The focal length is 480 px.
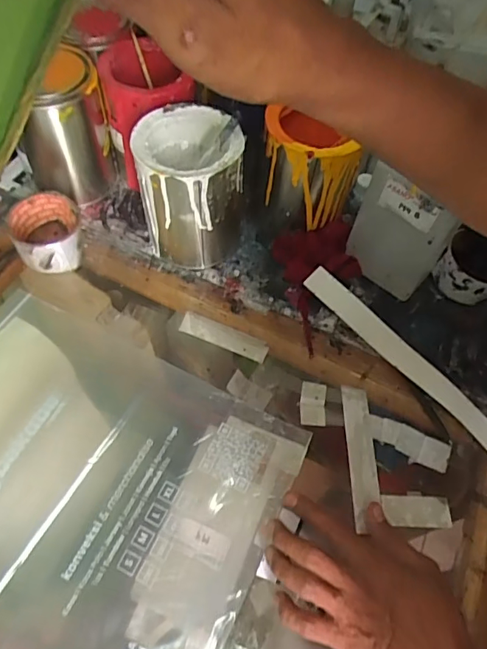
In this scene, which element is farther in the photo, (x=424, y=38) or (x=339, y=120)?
(x=424, y=38)

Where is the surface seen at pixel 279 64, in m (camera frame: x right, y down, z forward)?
(0.015, -0.110, 0.202)

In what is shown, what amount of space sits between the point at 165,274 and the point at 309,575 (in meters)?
0.344

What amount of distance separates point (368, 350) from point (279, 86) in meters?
0.357

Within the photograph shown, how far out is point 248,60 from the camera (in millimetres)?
197

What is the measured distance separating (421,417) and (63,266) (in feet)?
1.383

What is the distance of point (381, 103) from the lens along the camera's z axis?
231 millimetres

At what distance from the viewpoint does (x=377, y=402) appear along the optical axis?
1.665 feet

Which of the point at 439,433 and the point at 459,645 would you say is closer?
the point at 459,645

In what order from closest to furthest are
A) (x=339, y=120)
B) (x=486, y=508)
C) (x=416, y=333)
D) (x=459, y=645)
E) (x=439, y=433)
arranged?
(x=339, y=120)
(x=459, y=645)
(x=486, y=508)
(x=439, y=433)
(x=416, y=333)

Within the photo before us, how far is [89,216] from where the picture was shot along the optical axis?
591mm

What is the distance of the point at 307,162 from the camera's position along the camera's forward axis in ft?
1.583

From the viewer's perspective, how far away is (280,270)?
55.6 cm

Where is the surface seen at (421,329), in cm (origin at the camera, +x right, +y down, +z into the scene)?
(20.2, 0.6, 54.4)

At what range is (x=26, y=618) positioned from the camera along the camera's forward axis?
0.376 metres

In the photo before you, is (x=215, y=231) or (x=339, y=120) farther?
(x=215, y=231)

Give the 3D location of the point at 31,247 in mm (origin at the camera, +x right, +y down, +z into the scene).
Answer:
(-227, -83, 514)

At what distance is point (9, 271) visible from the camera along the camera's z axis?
1.815 ft

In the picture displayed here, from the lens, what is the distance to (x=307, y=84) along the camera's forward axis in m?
0.216

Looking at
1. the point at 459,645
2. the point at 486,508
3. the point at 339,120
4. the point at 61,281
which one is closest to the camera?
the point at 339,120

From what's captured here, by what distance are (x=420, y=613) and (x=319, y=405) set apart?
0.197m

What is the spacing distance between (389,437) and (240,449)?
5.86 inches

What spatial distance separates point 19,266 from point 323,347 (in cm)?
36.0
